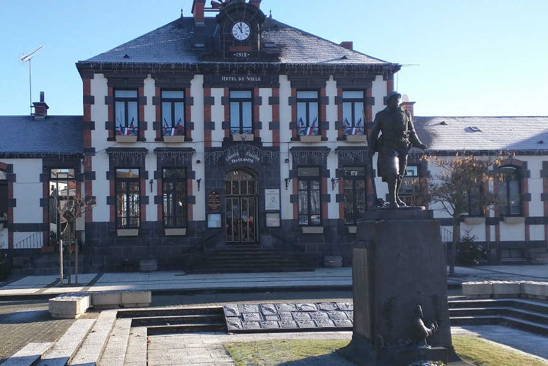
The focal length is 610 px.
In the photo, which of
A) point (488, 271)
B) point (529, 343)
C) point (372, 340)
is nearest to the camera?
point (372, 340)

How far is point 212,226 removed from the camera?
82.9ft

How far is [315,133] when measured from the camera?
2628cm

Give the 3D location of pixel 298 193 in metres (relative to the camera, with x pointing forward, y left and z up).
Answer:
(26.01, -1.04, -0.43)

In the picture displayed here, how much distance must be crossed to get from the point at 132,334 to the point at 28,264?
512 inches

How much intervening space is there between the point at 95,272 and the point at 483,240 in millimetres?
16835

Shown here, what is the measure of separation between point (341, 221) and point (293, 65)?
694 centimetres

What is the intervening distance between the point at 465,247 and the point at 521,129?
8178 mm

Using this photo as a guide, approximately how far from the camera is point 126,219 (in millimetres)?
25216

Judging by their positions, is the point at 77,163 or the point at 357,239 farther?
the point at 77,163

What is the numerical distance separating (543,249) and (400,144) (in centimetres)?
2071

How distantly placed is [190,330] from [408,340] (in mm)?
6029

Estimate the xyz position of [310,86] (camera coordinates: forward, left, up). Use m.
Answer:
(26.39, -1.58, 4.14)

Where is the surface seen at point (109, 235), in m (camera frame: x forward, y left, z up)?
(24.71, 6.65, -2.12)

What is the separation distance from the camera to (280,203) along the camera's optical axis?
25.8 m

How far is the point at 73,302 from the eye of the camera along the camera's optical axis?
43.9ft

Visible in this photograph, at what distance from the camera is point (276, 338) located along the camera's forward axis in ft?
40.7

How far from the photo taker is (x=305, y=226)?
25.8 meters

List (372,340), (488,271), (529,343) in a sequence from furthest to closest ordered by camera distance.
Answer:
(488,271), (529,343), (372,340)

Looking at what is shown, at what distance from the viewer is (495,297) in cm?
1585

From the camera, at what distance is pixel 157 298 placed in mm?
16754

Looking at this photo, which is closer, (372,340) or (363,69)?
(372,340)

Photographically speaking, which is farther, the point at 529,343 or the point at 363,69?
the point at 363,69
